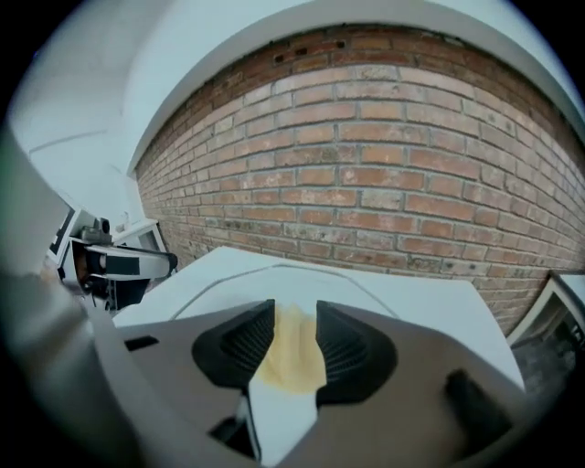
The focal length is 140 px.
what depth is pixel (384, 270) at
Answer: From where the picture was taken, pixel (384, 270) is about 15.7 inches away.
Which one's further back, pixel (321, 146) or pixel (231, 214)?
Answer: Of the two, pixel (321, 146) and pixel (231, 214), the farther is pixel (231, 214).
Depth check: which is nearer the camera, pixel (412, 154) or pixel (392, 259)?
Answer: Depth-wise, of pixel (412, 154) and pixel (392, 259), the nearer is pixel (412, 154).
For pixel (313, 179) and pixel (188, 177), which is farther from the camera?
Answer: Of the two, pixel (313, 179) and pixel (188, 177), the farther is pixel (188, 177).
Kindly provide the distance between pixel (231, 214) and pixel (384, 270).
Answer: The vector from pixel (231, 214) to pixel (384, 270) has a length of 24.9 inches.
